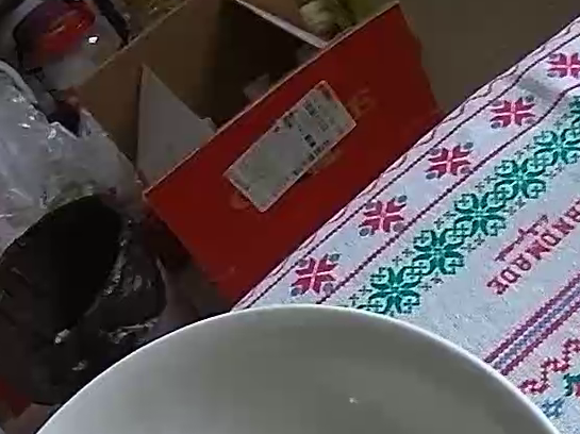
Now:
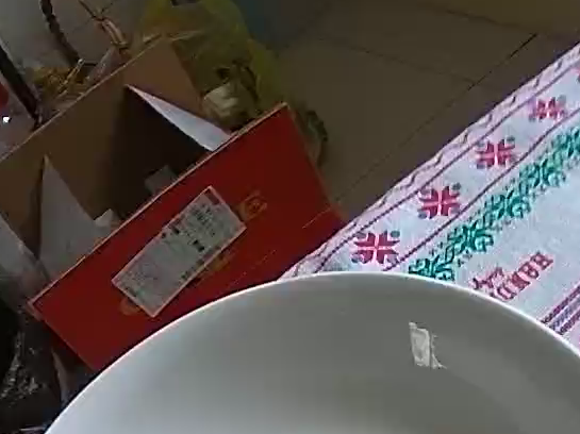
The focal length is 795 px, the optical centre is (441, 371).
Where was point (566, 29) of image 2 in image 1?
out of view
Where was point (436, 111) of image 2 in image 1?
[527, 27]
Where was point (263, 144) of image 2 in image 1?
[369, 43]
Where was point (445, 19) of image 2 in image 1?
out of view
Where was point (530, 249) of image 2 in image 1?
out of view
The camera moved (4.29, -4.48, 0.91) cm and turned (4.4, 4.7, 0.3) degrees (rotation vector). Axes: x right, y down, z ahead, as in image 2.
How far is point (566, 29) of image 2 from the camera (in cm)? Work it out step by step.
Same point in image 1: out of view, so can't triangulate
Estimated depth ≈ 122.1 cm
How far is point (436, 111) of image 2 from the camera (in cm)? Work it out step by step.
Same point in image 1: (527, 27)
Lens distortion: too large to triangulate
Estimated depth ≈ 123.1 cm
